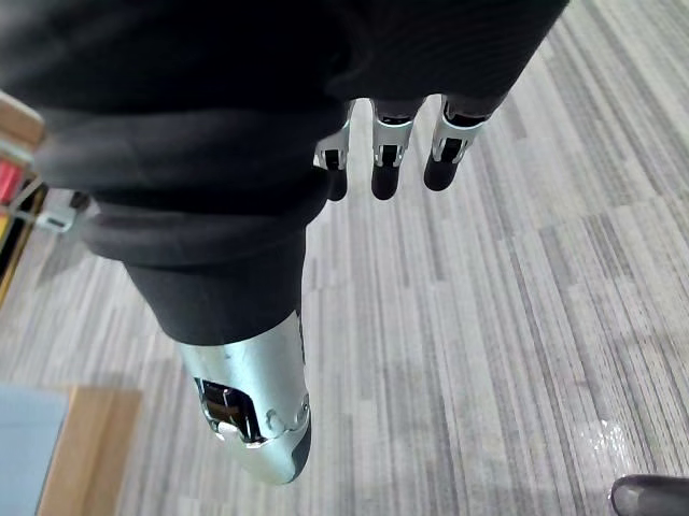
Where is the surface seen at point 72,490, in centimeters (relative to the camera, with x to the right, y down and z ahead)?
(-74.7, 63.1, 90.9)

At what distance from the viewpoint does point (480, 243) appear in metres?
0.673

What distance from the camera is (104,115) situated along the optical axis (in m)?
0.046

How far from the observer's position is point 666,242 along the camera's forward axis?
20.48 inches

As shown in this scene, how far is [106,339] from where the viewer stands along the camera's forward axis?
4.366 ft

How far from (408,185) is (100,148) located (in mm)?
829

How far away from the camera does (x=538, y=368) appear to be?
0.536 metres

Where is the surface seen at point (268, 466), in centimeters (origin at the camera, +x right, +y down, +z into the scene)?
(-2.1, 6.1, 10.0)

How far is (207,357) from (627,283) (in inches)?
26.36

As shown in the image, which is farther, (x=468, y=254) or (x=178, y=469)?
(x=178, y=469)

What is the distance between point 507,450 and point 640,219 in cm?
44.4

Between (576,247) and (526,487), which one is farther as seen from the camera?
(576,247)

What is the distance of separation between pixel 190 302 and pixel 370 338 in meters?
0.675

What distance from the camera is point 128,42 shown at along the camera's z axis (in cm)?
4.1

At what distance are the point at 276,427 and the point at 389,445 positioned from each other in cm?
60.1

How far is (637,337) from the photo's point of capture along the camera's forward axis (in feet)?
1.619

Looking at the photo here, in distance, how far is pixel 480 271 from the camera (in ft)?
2.141

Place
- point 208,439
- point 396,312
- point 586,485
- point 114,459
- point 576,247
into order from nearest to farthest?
point 586,485
point 576,247
point 396,312
point 208,439
point 114,459

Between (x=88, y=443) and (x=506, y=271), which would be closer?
(x=506, y=271)

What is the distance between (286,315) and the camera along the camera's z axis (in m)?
0.078

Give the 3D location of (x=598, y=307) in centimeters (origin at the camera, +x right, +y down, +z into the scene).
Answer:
(42.4, 6.5, 53.2)

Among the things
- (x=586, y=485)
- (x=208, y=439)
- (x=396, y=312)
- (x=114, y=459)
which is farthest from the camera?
(x=114, y=459)

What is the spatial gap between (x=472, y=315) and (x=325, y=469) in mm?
421
